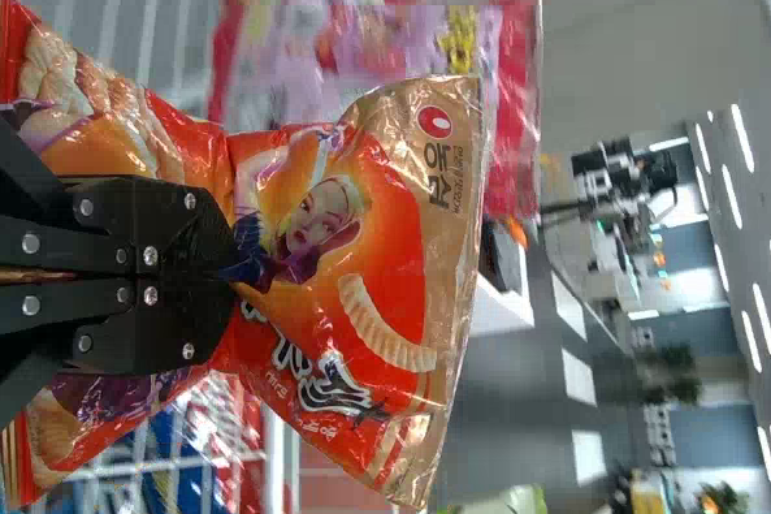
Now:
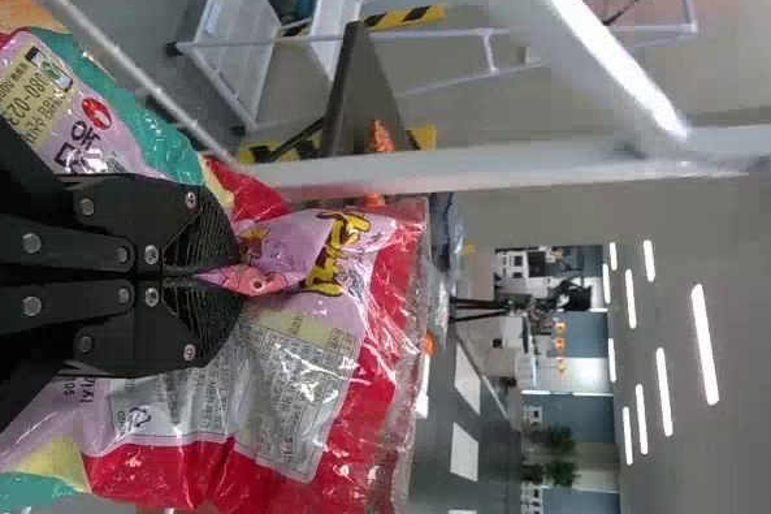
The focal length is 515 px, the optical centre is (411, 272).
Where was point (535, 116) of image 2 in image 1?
[589, 7]
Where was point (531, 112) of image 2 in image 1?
[585, 4]
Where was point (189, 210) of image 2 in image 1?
on the gripper
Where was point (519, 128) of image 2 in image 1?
[575, 23]
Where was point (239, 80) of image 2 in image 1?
hidden
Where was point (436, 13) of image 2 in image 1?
out of view
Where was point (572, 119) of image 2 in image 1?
out of view
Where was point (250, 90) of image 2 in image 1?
hidden
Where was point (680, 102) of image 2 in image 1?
out of view
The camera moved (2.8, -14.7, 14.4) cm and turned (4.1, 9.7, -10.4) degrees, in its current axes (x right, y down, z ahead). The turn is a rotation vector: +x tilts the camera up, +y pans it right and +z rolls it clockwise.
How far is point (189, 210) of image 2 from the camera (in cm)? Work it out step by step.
Same point in image 1: it moves with the camera, so can't triangulate
Depth by eye ≈ 13.4 cm
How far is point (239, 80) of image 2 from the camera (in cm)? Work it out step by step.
Same point in image 1: hidden, so can't triangulate
Depth by eye ≈ 191.0 cm
